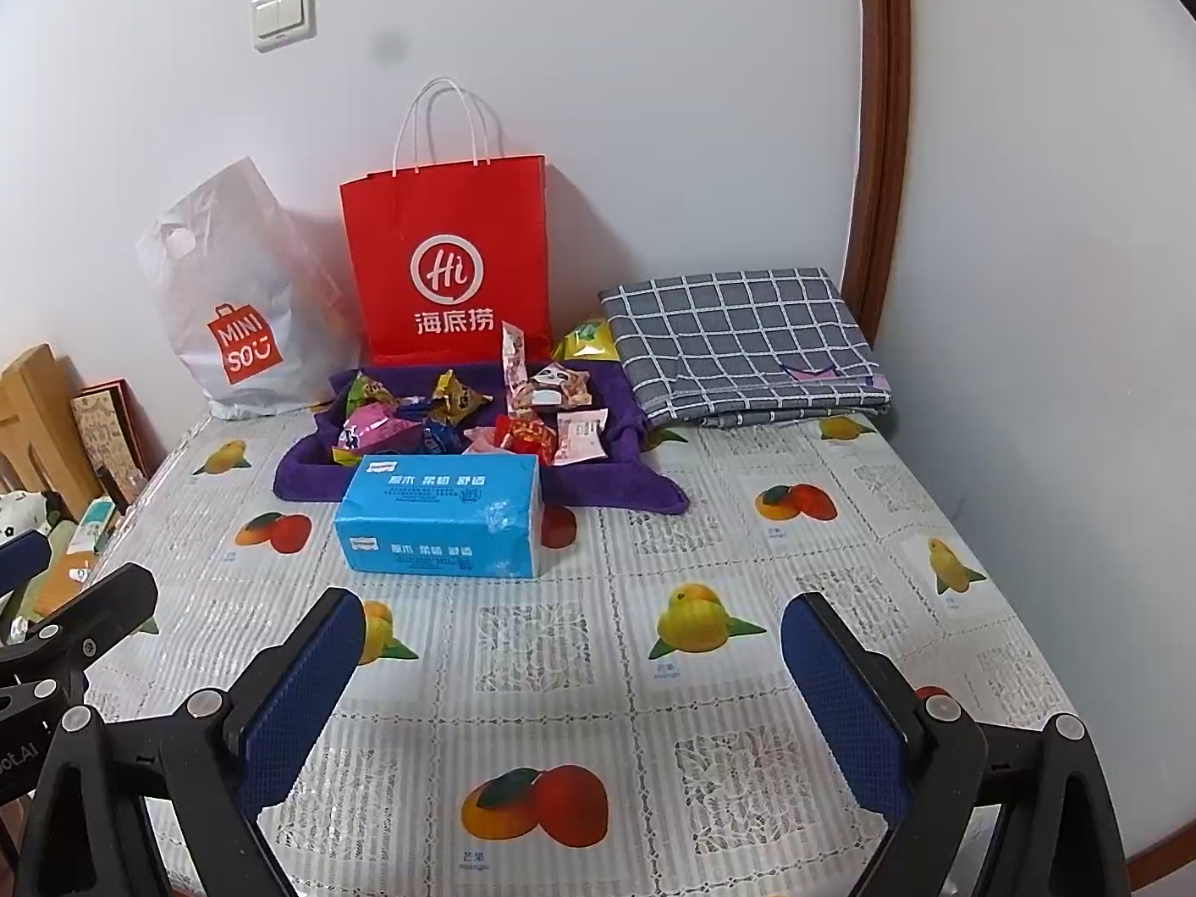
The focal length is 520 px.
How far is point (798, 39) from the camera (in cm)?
48.8
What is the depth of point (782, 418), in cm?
55.6
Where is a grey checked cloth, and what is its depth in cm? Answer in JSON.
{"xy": [758, 344], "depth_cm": 62.1}
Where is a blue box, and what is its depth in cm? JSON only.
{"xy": [416, 512], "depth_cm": 36.7}
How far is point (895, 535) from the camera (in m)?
0.400
